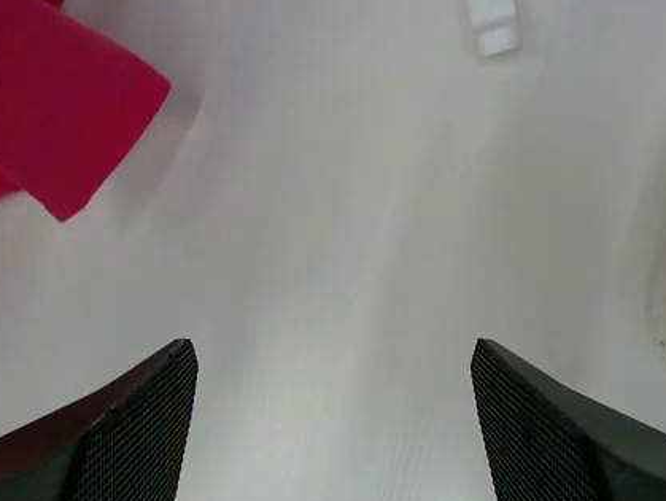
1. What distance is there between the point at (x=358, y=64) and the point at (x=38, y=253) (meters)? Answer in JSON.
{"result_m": 0.288}
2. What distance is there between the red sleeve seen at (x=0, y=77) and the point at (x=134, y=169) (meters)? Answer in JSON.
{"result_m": 0.141}
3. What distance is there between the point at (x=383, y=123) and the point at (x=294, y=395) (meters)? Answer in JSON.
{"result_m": 0.193}
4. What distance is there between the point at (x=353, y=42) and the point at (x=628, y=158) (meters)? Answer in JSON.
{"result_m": 0.202}
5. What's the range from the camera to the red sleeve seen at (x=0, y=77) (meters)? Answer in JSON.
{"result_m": 0.349}
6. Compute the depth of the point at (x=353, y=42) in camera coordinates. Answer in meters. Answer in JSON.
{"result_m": 0.449}
